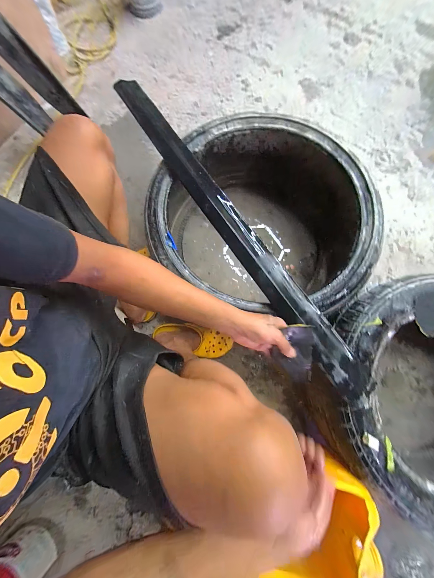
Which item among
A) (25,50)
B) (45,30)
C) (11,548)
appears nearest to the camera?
(11,548)

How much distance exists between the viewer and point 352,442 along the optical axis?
17.28 inches

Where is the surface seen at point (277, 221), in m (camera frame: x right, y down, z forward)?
(0.242, -0.272, 0.808)

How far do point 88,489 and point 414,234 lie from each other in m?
1.432

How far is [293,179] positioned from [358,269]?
0.447m

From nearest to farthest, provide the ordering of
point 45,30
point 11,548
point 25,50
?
1. point 11,548
2. point 25,50
3. point 45,30

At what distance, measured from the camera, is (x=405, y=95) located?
2.997 feet

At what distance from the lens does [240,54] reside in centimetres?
98.3

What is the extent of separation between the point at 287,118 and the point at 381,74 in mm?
872

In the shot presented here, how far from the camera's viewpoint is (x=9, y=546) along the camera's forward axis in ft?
1.726

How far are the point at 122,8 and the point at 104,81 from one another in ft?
1.437

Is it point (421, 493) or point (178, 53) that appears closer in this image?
point (421, 493)

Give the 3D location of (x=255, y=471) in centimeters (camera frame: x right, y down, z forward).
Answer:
(3.5, 16.6, 18.3)

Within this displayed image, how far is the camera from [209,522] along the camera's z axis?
0.195 m

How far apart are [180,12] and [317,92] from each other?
2.802 feet

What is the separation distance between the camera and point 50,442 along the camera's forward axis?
21.9 cm

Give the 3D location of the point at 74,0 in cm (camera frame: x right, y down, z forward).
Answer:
(-68.0, -137.9, 96.0)

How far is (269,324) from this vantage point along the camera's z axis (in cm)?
34.9

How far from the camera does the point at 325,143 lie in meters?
0.567

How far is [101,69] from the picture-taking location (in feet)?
3.092

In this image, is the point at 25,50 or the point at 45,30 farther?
the point at 45,30

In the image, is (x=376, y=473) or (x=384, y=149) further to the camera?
(x=384, y=149)

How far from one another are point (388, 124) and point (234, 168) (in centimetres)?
73.5
